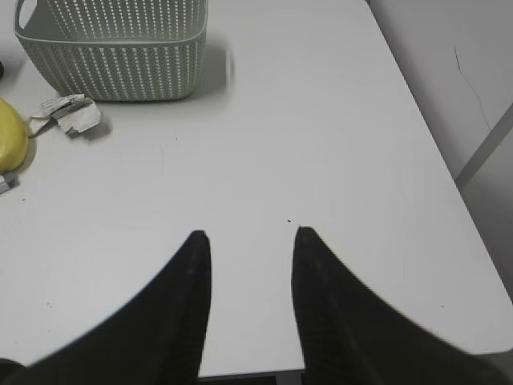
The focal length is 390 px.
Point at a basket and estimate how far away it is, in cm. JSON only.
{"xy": [106, 50], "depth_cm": 41.9}
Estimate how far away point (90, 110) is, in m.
0.45
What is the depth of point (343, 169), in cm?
44.5
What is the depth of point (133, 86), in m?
0.47
